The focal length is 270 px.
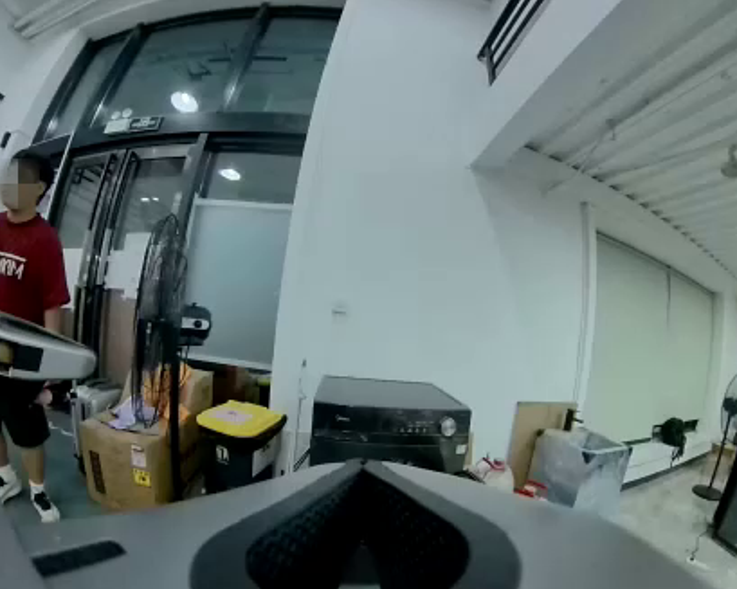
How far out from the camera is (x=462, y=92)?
1917 mm

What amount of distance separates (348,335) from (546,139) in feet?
6.640

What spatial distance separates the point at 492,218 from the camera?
1.823 meters

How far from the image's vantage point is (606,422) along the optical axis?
1968mm

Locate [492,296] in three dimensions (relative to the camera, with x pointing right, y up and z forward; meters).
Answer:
(0.842, 0.001, 1.762)

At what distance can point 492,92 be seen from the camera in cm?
153.4

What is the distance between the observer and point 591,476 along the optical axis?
1154mm

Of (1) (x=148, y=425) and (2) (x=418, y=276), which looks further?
(2) (x=418, y=276)

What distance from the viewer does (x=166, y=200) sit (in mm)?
1898

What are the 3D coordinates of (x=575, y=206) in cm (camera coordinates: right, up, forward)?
(172.7, 78.7, 196.0)

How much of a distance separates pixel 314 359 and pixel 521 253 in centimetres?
160.7

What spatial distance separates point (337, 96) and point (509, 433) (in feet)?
8.981

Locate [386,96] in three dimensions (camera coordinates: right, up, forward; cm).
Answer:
(13.4, 148.0, 183.6)

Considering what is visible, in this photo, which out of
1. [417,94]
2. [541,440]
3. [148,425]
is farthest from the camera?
[417,94]

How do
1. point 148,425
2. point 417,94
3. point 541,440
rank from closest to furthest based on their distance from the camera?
point 148,425 → point 541,440 → point 417,94

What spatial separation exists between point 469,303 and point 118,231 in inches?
112.03

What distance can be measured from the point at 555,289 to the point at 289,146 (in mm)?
2349

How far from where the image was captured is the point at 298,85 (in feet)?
6.895

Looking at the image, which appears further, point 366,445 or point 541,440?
point 541,440

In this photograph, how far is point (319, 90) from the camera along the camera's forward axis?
1784mm

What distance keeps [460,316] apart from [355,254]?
0.776 metres

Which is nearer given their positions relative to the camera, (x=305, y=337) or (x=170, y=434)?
(x=170, y=434)

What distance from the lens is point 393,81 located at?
1.859m
